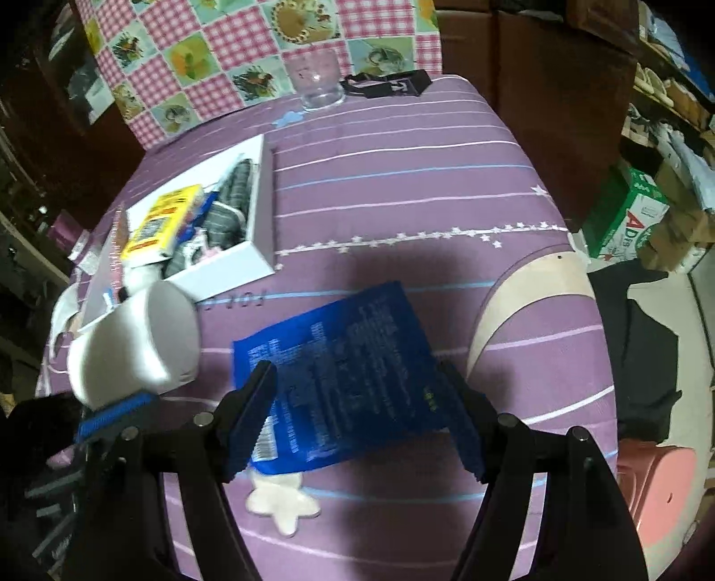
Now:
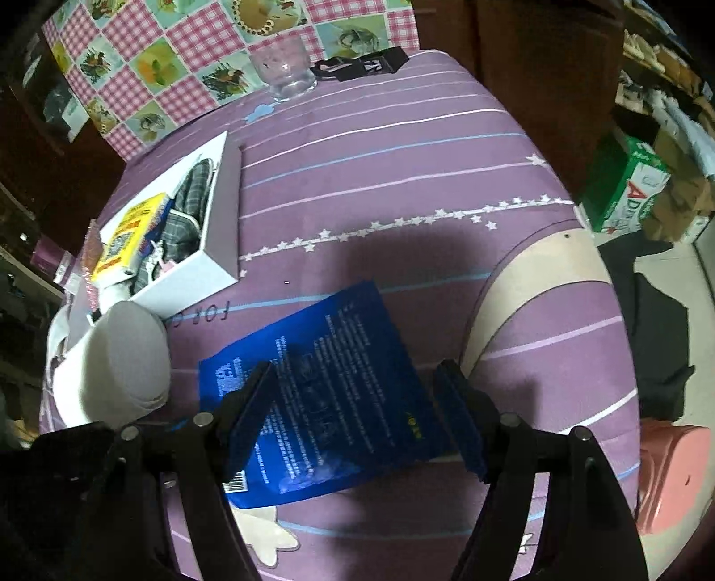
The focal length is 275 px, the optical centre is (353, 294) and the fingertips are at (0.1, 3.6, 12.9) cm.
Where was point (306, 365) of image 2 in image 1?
[340, 346]
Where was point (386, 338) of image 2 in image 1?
[410, 327]
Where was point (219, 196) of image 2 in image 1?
[261, 194]
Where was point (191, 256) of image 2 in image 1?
[237, 245]
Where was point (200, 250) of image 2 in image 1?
[248, 240]
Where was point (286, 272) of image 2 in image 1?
[321, 268]
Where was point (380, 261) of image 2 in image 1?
[404, 266]
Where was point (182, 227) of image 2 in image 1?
[230, 218]
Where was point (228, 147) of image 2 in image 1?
[265, 150]
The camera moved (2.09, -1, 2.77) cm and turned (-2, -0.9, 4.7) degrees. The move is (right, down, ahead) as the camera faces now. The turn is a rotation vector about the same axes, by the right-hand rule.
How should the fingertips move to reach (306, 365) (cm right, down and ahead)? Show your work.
Match in image 1: (340, 346)
Lens distortion: small
With the camera's turn undone = (340, 346) rotated by (2, 0.9, -4.7) degrees = (348, 337)
Disparity in x = 348 − 306 = 42 px
Pixels from centre = 348 − 353 = -5 px
Depth = (focal length × move right − pixels from centre × move ahead) ÷ disparity = (275 × 2.09 − (-5) × 2.77) ÷ 42 = (574.75 − (-13.85)) ÷ 42 = 588.6 ÷ 42 = 14.0 cm
Right of the camera = (x − centre x) × depth ÷ focal length = (306 − 353) × 14.0 ÷ 275 = -2.4 cm
Down from the camera = (y − centre y) × depth ÷ focal length = (365 − 294) × 14.0 ÷ 275 = 3.6 cm
Offset = (right, down, depth) − fingertips = (-2.4, 3.6, 14.0) − (0.1, 3.6, 12.9) = (-2.5, 0.0, 1.1) cm
Would the fingertips close on that exact spot? maybe
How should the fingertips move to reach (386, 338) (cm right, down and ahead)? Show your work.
Match in image 1: (410, 327)
Lens distortion: small
With the camera's turn undone = (410, 327) rotated by (2, 0.9, -4.7) degrees = (416, 312)
Disparity in x = 416 − 386 = 30 px
Pixels from centre = 416 − 353 = 63 px
Depth = (focal length × move right − pixels from centre × move ahead) ÷ disparity = (275 × 2.09 − 63 × 2.77) ÷ 30 = (574.75 − 174.51) ÷ 30 = 400.24 ÷ 30 = 13.3 cm
Right of the camera = (x − centre x) × depth ÷ focal length = (386 − 353) × 13.3 ÷ 275 = 1.6 cm
Down from the camera = (y − centre y) × depth ÷ focal length = (338 − 294) × 13.3 ÷ 275 = 2.1 cm
Offset = (right, down, depth) − fingertips = (1.6, 2.1, 13.3) − (0.1, 3.6, 12.9) = (1.5, -1.5, 0.4) cm
Would the fingertips close on that exact spot? maybe
